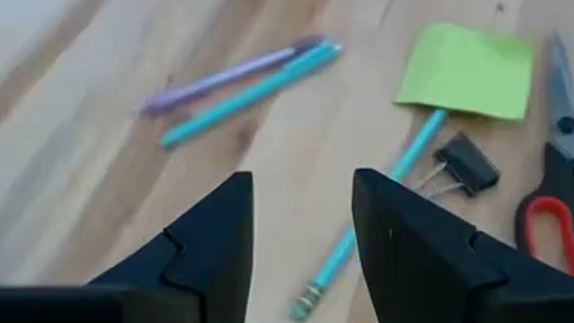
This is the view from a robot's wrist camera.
With the teal pen @ (256, 95) as reference, answer right or left: where is the clip @ (462, 163) in the image? right
Does the gripper undershoot the clip @ (462, 163) with its fingertips when it advances 210 millimeters in its pointing direction? No
Looking from the teal pen @ (256, 95) in the image, is the clip @ (462, 163) up or down? down
Determine whether a 430 millimeters forward translation of the gripper leaves the fingertips short of the point level with the teal pen @ (256, 95). No
